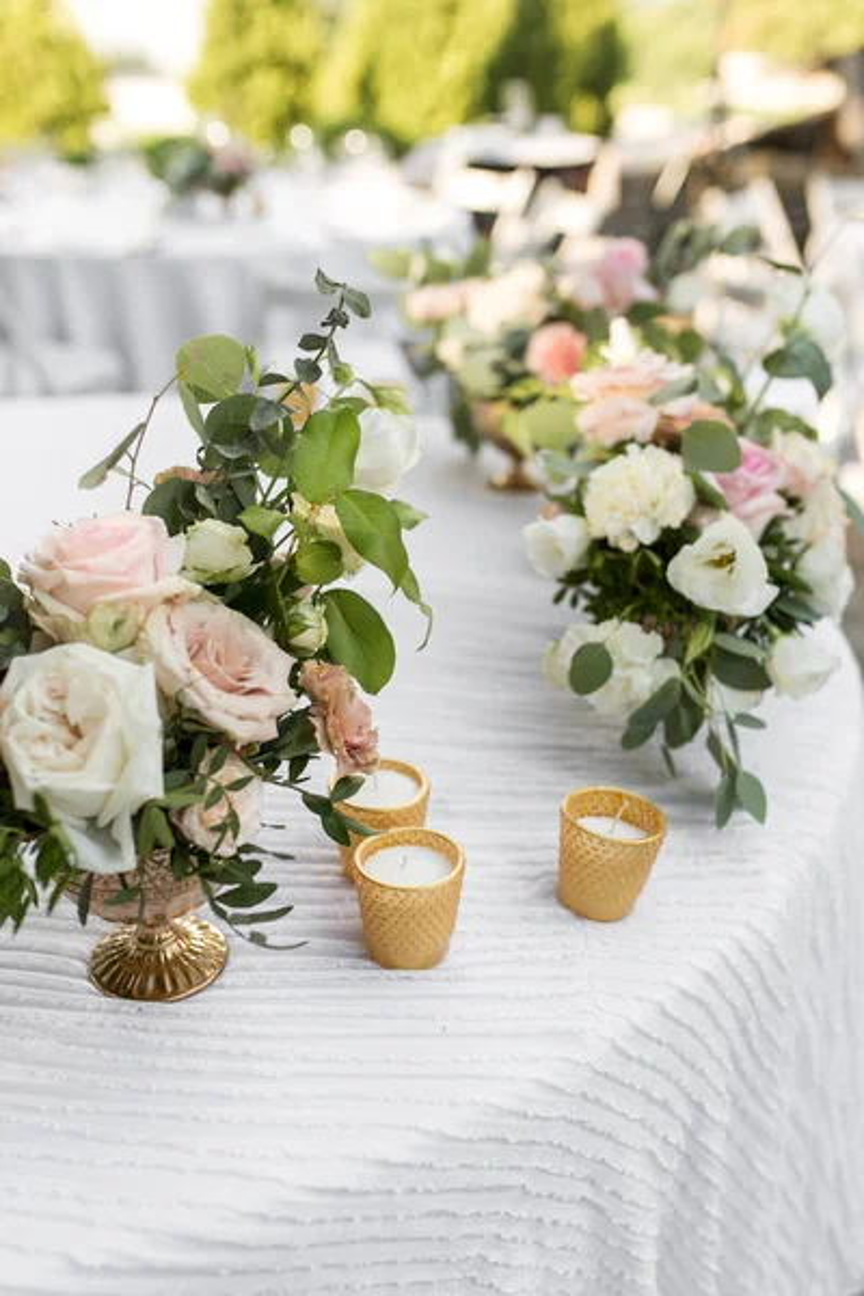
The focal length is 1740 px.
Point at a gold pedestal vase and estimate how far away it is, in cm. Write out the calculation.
Pixel: (154, 938)
Edge pixels: (130, 875), (180, 999)
Apparent span = √((180 − 130)² + (999 − 875)²) = 134 px
Actual span ≈ 8.4 cm
Distance from the camera = focal length × actual span / apparent span = 1740 × 8.4 / 134 = 109.1 cm
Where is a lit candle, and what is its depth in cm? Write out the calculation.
Pixel: (409, 867)
Edge pixels: (366, 867), (452, 867)
Apparent span = 452 − 366 = 86 px
Actual span ≈ 5.5 cm
Distance from the camera = focal length × actual span / apparent span = 1740 × 5.5 / 86 = 111.3 cm
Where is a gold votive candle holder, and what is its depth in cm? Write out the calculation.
Pixel: (409, 906)
Edge pixels: (405, 968), (413, 828)
Apparent span = √((413 − 405)² + (968 − 828)²) = 140 px
Actual span ≈ 8.8 cm
Distance from the camera = focal length × actual span / apparent span = 1740 × 8.8 / 140 = 109.4 cm
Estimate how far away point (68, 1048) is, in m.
1.054
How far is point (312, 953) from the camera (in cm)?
113.3
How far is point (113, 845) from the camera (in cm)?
92.4
